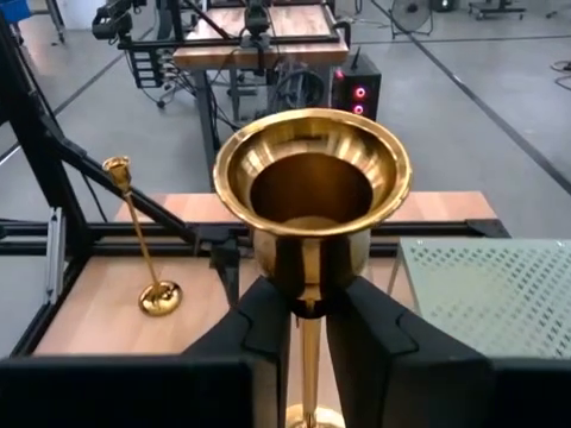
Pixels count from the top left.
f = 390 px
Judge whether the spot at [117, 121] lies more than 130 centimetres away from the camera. Yes.
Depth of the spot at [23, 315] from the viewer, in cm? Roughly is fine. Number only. 152
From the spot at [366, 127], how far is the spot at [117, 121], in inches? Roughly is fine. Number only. 133
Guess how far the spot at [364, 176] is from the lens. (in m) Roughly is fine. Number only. 0.08
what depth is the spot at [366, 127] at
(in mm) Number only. 82
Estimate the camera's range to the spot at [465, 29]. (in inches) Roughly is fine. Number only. 198
